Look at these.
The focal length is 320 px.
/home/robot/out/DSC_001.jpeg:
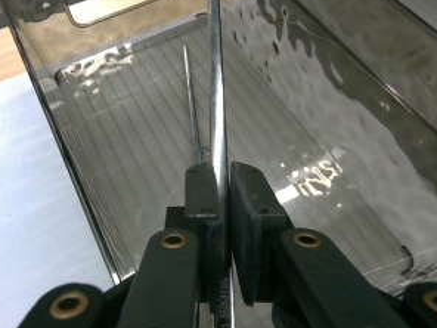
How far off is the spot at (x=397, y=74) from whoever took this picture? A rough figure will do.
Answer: Seen from the camera, the spot at (x=397, y=74) lies at a depth of 0.21 m.
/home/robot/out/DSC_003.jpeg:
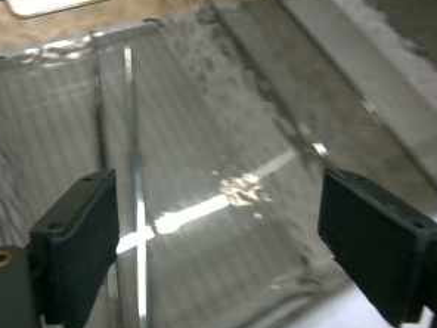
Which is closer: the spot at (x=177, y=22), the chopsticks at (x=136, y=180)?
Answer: When the spot at (x=177, y=22) and the chopsticks at (x=136, y=180) are compared by distance to the camera, the closer is the chopsticks at (x=136, y=180).
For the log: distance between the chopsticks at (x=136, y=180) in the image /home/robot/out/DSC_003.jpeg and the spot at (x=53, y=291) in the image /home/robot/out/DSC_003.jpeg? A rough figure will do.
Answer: The actual distance between the chopsticks at (x=136, y=180) in the image /home/robot/out/DSC_003.jpeg and the spot at (x=53, y=291) in the image /home/robot/out/DSC_003.jpeg is close to 0.16 m.
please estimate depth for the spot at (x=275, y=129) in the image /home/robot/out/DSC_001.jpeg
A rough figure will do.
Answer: From the lens, the spot at (x=275, y=129) in the image /home/robot/out/DSC_001.jpeg is about 0.24 m away.
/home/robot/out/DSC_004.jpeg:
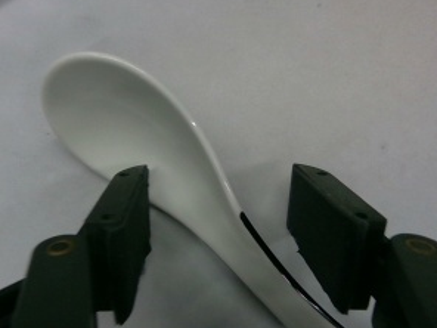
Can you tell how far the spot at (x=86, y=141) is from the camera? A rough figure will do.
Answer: Along the camera's viewing axis, the spot at (x=86, y=141) is 0.09 m out.
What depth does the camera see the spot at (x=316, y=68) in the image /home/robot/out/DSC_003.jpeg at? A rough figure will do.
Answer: The camera sees the spot at (x=316, y=68) in the image /home/robot/out/DSC_003.jpeg at a depth of 0.21 m.
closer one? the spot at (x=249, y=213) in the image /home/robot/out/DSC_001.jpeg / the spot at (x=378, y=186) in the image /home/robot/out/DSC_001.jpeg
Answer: Between the spot at (x=249, y=213) in the image /home/robot/out/DSC_001.jpeg and the spot at (x=378, y=186) in the image /home/robot/out/DSC_001.jpeg, the one more in the foreground is the spot at (x=249, y=213) in the image /home/robot/out/DSC_001.jpeg.
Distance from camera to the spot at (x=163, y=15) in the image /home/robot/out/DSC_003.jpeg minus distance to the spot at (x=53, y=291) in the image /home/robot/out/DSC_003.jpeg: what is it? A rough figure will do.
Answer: Behind the spot at (x=53, y=291) in the image /home/robot/out/DSC_003.jpeg, at a greater camera distance, sits the spot at (x=163, y=15) in the image /home/robot/out/DSC_003.jpeg, by 0.22 m.
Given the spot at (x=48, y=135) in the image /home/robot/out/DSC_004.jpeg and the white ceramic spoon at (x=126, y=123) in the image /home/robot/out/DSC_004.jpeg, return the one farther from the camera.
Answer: Checking the spot at (x=48, y=135) in the image /home/robot/out/DSC_004.jpeg against the white ceramic spoon at (x=126, y=123) in the image /home/robot/out/DSC_004.jpeg, the farther from the camera turns out to be the spot at (x=48, y=135) in the image /home/robot/out/DSC_004.jpeg.
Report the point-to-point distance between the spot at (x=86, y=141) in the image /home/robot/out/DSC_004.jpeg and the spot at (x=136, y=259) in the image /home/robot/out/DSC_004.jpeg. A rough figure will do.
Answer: As the crow flies, the spot at (x=86, y=141) in the image /home/robot/out/DSC_004.jpeg to the spot at (x=136, y=259) in the image /home/robot/out/DSC_004.jpeg is 0.04 m.
